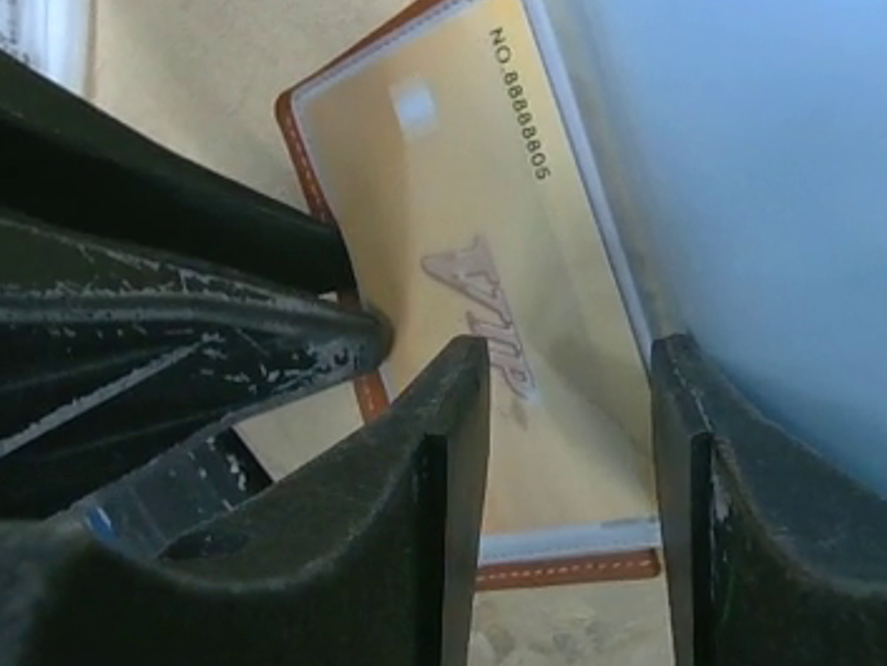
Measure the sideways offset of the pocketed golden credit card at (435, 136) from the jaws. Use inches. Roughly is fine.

Left by 1in.

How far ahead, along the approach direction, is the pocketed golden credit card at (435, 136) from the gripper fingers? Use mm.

~38mm.

